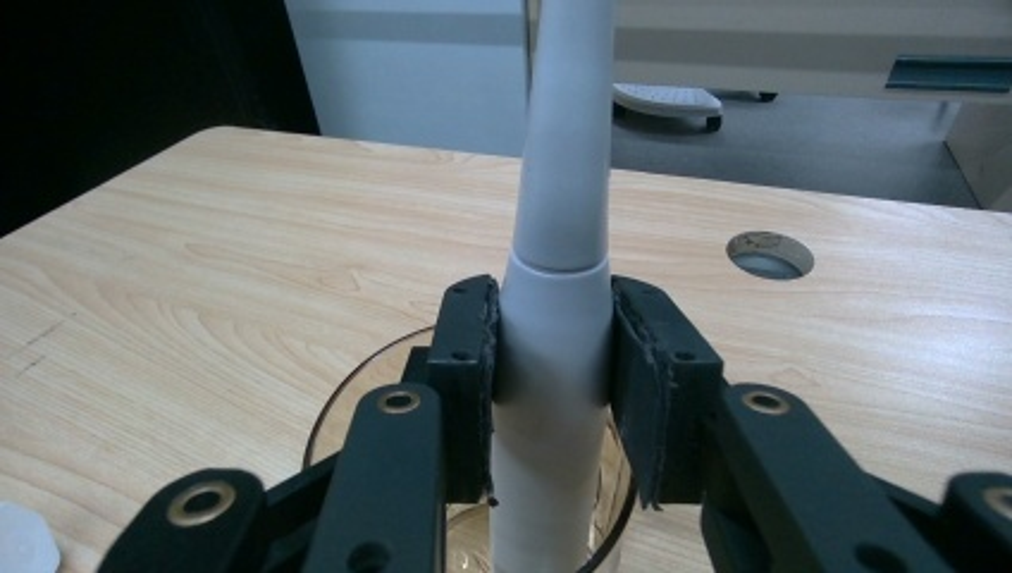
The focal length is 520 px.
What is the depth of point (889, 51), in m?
1.012
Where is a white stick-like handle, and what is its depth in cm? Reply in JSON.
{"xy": [557, 285], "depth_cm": 8.6}
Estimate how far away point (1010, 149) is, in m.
1.152
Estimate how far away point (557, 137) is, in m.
0.079
